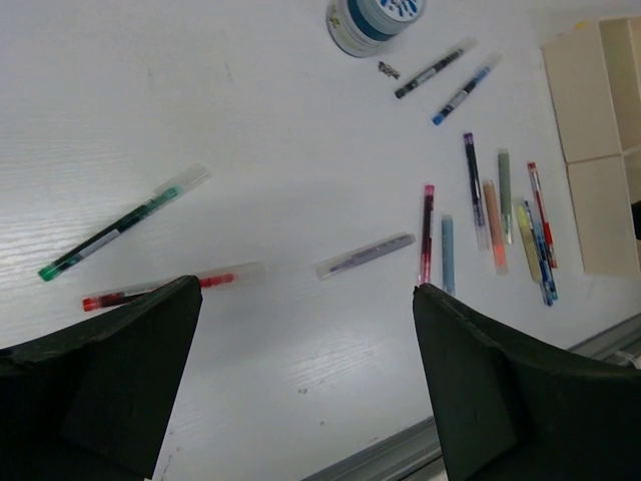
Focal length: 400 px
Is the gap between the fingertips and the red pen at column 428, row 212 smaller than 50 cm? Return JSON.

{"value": true}

